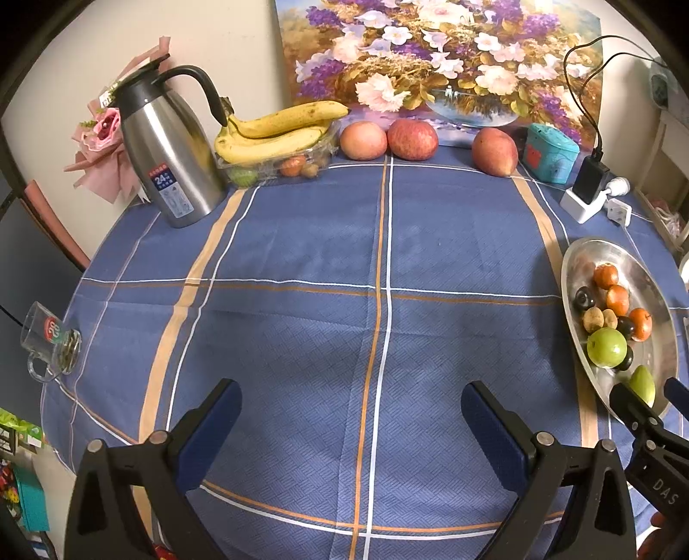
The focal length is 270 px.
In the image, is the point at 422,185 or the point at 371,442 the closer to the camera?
the point at 371,442

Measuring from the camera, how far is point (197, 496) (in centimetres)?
15.9

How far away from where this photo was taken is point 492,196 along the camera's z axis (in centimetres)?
29.8

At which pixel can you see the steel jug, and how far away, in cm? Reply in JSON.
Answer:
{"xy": [168, 151], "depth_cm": 25.5}

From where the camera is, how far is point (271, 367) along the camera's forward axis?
220 millimetres

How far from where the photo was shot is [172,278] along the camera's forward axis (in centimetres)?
29.7

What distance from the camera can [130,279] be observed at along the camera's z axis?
1.029 ft

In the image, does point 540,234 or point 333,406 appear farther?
point 540,234

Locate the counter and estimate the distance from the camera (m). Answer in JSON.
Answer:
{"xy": [302, 241], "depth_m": 0.292}

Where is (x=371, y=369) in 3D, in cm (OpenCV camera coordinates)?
(1.9, 5.4, 20.9)

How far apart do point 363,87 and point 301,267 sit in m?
0.327

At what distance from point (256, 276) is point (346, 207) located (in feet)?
0.455

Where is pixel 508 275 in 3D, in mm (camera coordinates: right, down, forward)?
(165, -29, 237)

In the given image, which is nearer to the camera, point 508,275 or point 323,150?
point 508,275

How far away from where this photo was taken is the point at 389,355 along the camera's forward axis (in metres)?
0.213

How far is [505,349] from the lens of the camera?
0.200 metres

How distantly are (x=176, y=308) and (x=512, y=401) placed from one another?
0.360 meters

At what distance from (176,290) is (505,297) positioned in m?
0.375

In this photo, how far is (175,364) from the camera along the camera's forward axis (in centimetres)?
23.1
